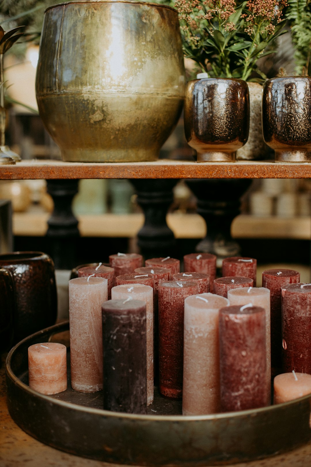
how wide the metallic glazed cup near [216, 117] is?
Options: 0.75 m | 0.39 m | 0.11 m | 0.20 m
-> 0.11 m
What is the true length of the burgundy pillar candle near [172, 334], not its size in pixels?
Options: 0.19 m | 0.63 m | 0.35 m | 1.15 m
-> 0.19 m
What would a ruler say the pillar candle near [149, 301] is, lengthwise?
Options: 0.12 m | 0.19 m
-> 0.19 m
Give an estimate of the distance between the pillar candle near [149, 301] and the mauve candle near [202, 355].
Options: 0.07 m | 0.13 m
-> 0.13 m
How long does the mauve candle near [202, 355] measure from end to end?
Options: 0.39 m | 0.84 m | 0.18 m
-> 0.18 m
